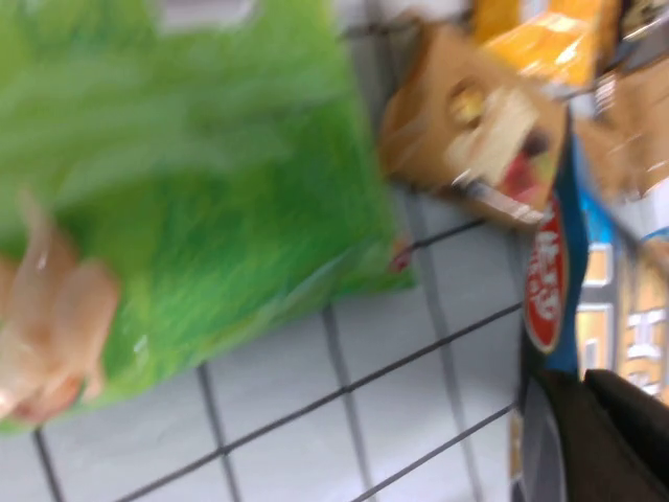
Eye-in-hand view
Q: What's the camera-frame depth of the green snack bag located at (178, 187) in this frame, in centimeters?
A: 15.0 centimeters.
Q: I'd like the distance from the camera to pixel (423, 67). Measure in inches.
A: 8.9 inches.
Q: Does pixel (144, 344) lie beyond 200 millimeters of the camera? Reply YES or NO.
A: NO.
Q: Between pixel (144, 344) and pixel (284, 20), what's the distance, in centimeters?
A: 10.1 centimeters.
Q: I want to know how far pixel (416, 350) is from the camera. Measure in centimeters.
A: 25.8 centimeters.
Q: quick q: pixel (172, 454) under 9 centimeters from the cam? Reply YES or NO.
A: NO.
